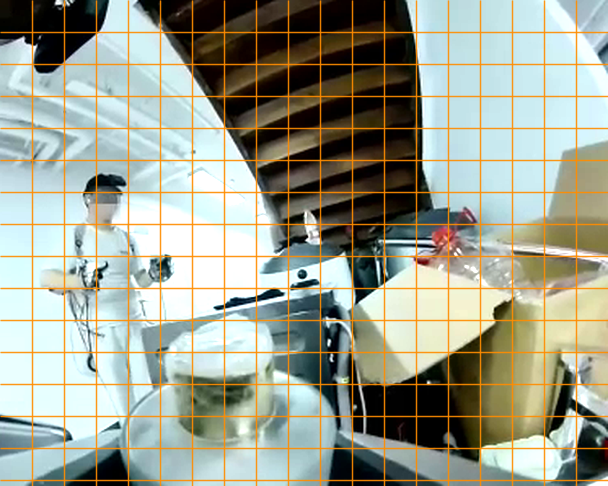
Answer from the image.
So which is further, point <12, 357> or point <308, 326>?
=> Point <12, 357>
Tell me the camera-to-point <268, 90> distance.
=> 158.2 cm
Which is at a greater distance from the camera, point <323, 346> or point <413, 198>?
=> Point <413, 198>
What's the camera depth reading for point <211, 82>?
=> 145.8 cm
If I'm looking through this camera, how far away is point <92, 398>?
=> 108.1 cm
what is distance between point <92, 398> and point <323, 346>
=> 185.4 cm
